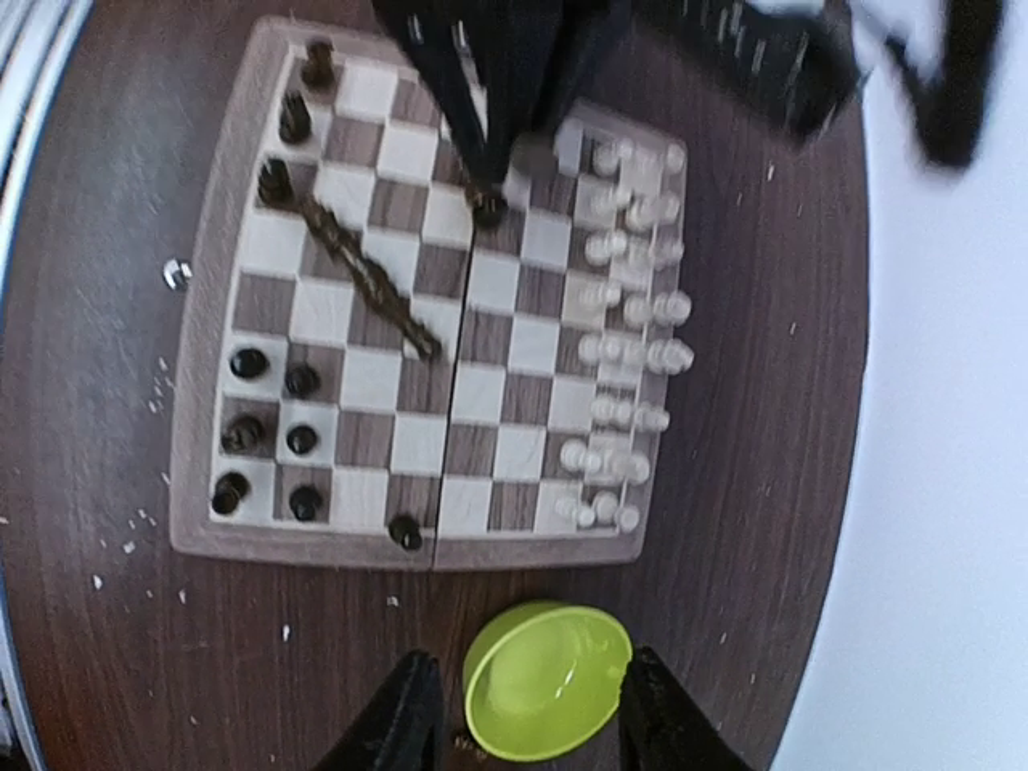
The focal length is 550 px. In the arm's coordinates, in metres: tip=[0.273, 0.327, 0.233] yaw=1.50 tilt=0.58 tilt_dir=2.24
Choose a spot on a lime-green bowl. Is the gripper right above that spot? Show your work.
Lime-green bowl: pixel (543, 667)
Spot straight below the gripper: (362, 480)
Error right in the image ≈ 0.112 m
Error up in the image ≈ -0.148 m
Image right, in the arm's axes = (cos(yaw), sin(yaw)) = (cos(1.50), sin(1.50)) = (0.071, 0.997)
Image up, in the arm's axes = (-sin(yaw), cos(yaw)) = (-0.997, 0.071)
Move = error right × image right + error up × image up = 0.112 × (0.071, 0.997) + (-0.148) × (-0.997, 0.071) = (0.156, 0.101) m
Target = tip + move = (0.273, 0.327) + (0.156, 0.101) = (0.429, 0.428) m
Length of the move = √(0.156² + 0.101²) = 0.186 m
Lined up (within 0.02 m)? 0.186 ≥ 0.02, so no
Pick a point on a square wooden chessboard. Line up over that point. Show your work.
Square wooden chessboard: pixel (452, 442)
Spot straight below the gripper: (362, 480)
Error right in the image ≈ 0.049 m
Error up in the image ≈ 0.017 m
Image right, in the arm's axes = (cos(yaw), sin(yaw)) = (cos(1.50), sin(1.50)) = (0.071, 0.997)
Image up, in the arm's axes = (-sin(yaw), cos(yaw)) = (-0.997, 0.071)
Move = error right × image right + error up × image up = 0.049 × (0.071, 0.997) + 0.017 × (-0.997, 0.071) = (-0.013, 0.050) m
Target = tip + move = (0.273, 0.327) + (-0.013, 0.050) = (0.260, 0.377) m
Length of the move = √((-0.013)² + 0.050²) = 0.052 m
Already lined up (within 0.02 m)? 0.052 ≥ 0.02, so no
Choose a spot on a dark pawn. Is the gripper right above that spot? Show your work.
Dark pawn: pixel (294, 119)
Spot straight below the gripper: (362, 480)
Error right in the image ≈ -0.036 m
Error up in the image ≈ 0.175 m
Image right, in the arm's axes = (cos(yaw), sin(yaw)) = (cos(1.50), sin(1.50)) = (0.071, 0.997)
Image up, in the arm's axes = (-sin(yaw), cos(yaw)) = (-0.997, 0.071)
Move = error right × image right + error up × image up = -0.036 × (0.071, 0.997) + 0.175 × (-0.997, 0.071) = (-0.177, -0.023) m
Target = tip + move = (0.273, 0.327) + (-0.177, -0.023) = (0.096, 0.304) m
Length of the move = √((-0.177)² + (-0.023)²) = 0.178 m
Lined up (within 0.02 m)? 0.178 ≥ 0.02, so no
